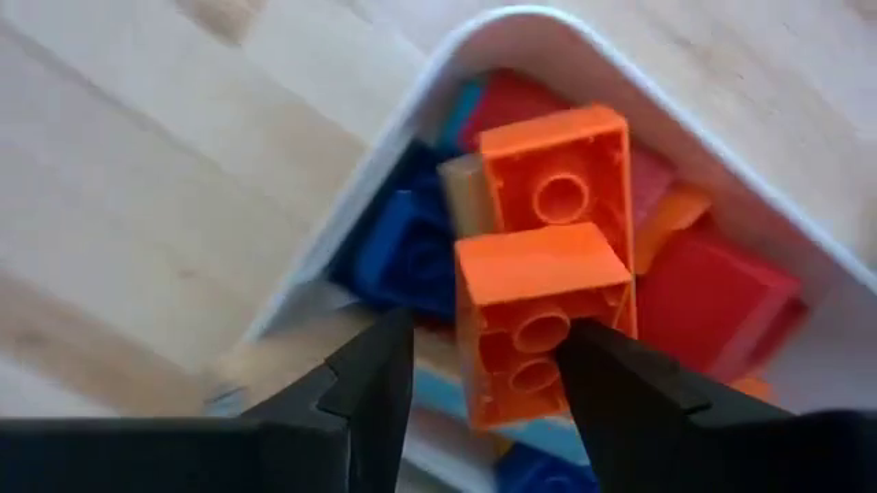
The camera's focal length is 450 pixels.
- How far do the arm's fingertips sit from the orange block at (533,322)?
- 19 millimeters.
